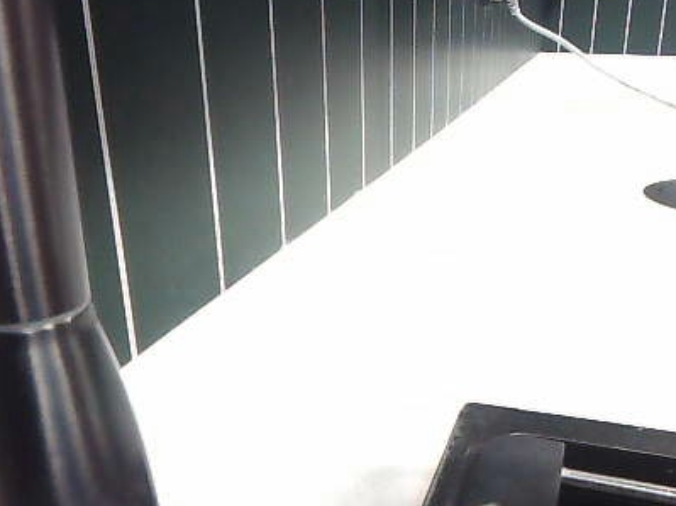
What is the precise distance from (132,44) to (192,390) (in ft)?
0.487

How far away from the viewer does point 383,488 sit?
0.325 meters

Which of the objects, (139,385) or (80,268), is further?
(139,385)

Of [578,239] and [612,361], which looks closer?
[612,361]

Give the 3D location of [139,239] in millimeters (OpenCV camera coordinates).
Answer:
(-79, -5, 318)

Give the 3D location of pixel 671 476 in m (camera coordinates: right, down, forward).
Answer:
(0.150, 0.101, 0.330)

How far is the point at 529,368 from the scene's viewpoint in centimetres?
42.8

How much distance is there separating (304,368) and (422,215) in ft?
1.049

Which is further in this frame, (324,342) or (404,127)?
(404,127)

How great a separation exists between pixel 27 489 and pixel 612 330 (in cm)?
40.6

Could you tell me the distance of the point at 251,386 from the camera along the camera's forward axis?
16.21 inches

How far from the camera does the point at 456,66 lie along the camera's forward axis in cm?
88.7

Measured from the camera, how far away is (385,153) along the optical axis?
65.0cm

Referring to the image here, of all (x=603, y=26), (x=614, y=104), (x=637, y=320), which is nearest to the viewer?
(x=637, y=320)

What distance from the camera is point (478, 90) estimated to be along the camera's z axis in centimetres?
104.5

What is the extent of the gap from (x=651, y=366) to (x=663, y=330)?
5.5cm

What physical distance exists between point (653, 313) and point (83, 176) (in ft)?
1.236

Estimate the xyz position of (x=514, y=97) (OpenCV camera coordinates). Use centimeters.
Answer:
(28.9, -25.6, 125.9)

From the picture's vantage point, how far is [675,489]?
32.1cm

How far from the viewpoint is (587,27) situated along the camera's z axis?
1607 millimetres

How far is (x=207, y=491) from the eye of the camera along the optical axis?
1.064 feet

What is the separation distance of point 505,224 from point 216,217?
14.77 inches

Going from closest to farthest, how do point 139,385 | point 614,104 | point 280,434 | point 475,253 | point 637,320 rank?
point 139,385 → point 280,434 → point 637,320 → point 475,253 → point 614,104
